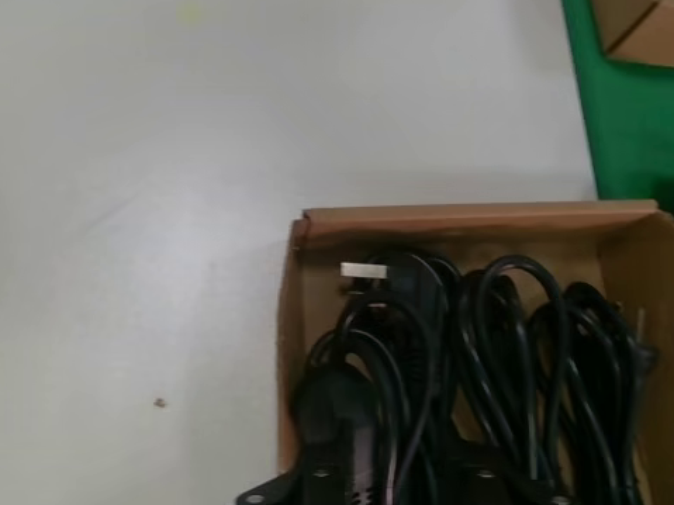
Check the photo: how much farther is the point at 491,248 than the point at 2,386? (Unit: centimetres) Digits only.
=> 4.2
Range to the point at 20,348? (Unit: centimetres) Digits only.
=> 26.1
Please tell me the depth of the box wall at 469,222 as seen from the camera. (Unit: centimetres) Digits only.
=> 25.9
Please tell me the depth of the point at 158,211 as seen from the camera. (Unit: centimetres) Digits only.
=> 28.6
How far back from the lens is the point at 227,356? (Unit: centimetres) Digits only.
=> 27.3
